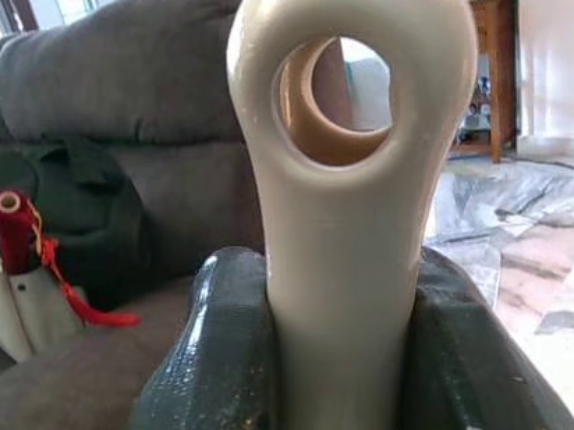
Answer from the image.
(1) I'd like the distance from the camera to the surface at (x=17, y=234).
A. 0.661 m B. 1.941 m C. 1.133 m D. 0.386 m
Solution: A
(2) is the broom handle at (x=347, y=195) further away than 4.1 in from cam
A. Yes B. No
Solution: B
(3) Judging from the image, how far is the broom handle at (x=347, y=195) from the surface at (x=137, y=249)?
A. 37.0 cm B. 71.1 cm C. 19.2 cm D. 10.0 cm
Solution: B
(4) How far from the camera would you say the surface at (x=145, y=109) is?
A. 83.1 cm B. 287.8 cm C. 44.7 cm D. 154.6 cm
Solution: A
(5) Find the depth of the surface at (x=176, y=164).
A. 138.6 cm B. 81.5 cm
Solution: B
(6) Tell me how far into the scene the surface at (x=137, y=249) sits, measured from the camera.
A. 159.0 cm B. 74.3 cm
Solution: B
